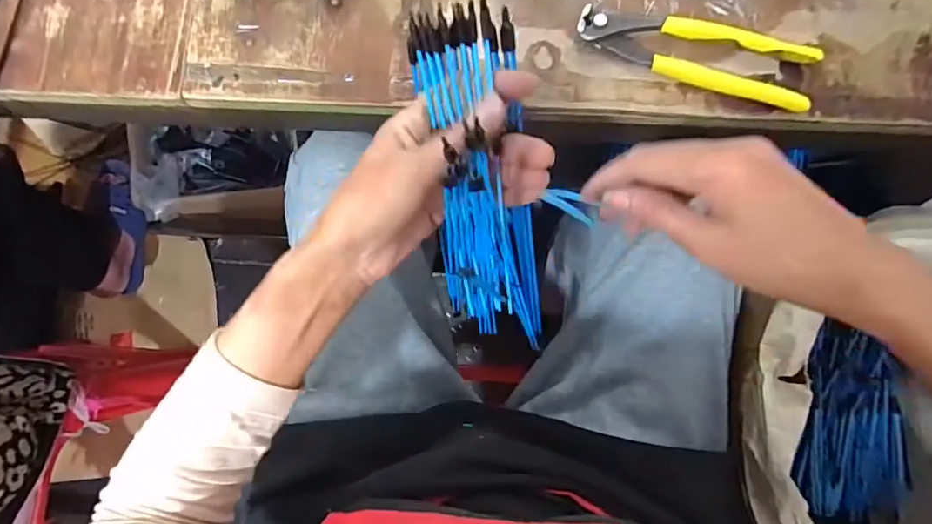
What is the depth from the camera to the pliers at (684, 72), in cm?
36.9
